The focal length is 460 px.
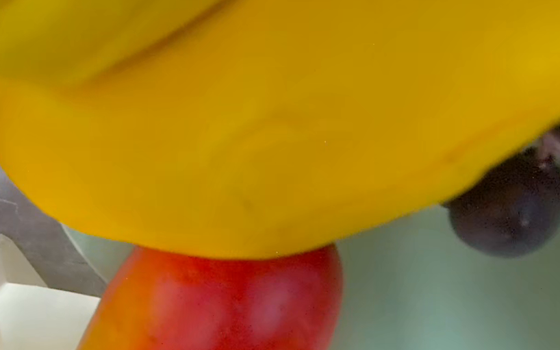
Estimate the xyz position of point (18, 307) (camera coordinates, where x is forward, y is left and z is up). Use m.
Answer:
(0.185, 0.114, -0.053)

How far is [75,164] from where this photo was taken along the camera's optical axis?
0.066 metres

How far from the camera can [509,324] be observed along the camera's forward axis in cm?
11.2

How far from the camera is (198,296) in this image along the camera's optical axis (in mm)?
87

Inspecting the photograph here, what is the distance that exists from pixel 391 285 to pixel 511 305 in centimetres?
2.7

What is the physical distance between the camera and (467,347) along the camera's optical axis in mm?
114

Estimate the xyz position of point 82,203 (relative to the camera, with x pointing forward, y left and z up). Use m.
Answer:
(0.069, 0.031, -0.004)

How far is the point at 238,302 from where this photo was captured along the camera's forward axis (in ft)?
0.282

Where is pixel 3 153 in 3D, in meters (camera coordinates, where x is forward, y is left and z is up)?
(0.075, 0.048, 0.003)

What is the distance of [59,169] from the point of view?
6.8 centimetres

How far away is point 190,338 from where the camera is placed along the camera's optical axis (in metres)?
0.085

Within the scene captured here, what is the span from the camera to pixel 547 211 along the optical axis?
3.45 inches

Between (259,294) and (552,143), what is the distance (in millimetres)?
61

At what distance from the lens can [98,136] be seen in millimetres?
61
